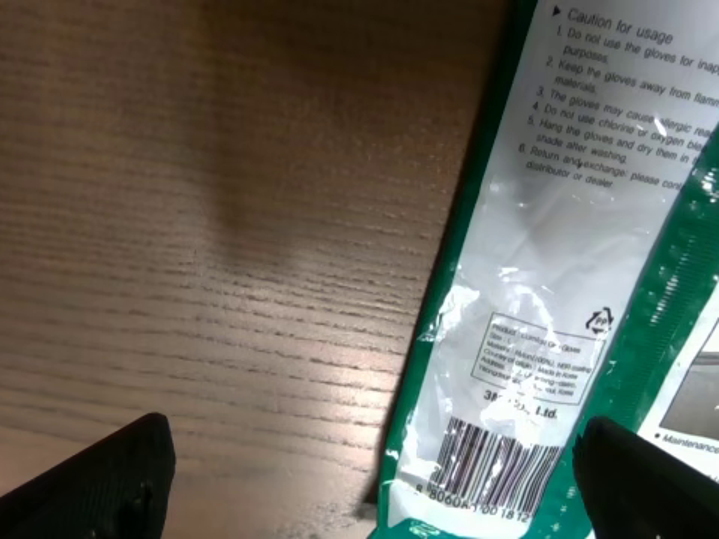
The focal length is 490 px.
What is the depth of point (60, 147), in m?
0.128
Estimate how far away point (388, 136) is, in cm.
12.8
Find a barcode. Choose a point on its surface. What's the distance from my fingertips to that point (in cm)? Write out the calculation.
Where the fingertips would meet: pixel (366, 442), depth ≈ 9.5 cm
Barcode: pixel (493, 470), depth ≈ 15.2 cm
Ahead = object depth - fingertip depth = 15.2 - 9.5 = 5.7 cm
Right of the fingertips ≈ 3.9 cm
Down from the fingertips ≈ 2.9 cm
Total distance = sqrt(ahead^2 + right^2 + down^2) = sqrt(5.7^2 + 3.9^2 + 2.9^2) = 7.5 cm
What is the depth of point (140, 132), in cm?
12.6
